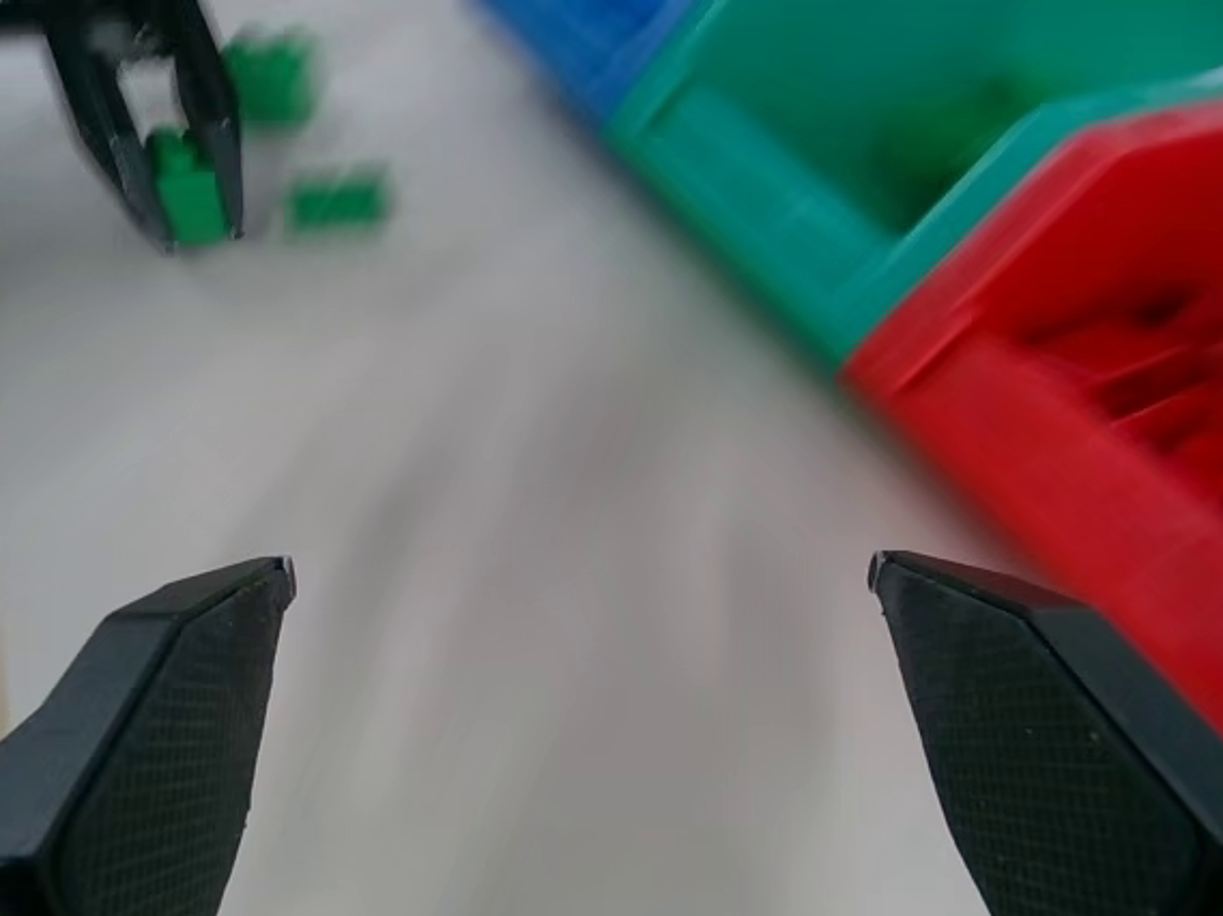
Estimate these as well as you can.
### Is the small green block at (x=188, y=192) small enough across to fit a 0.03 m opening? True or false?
true

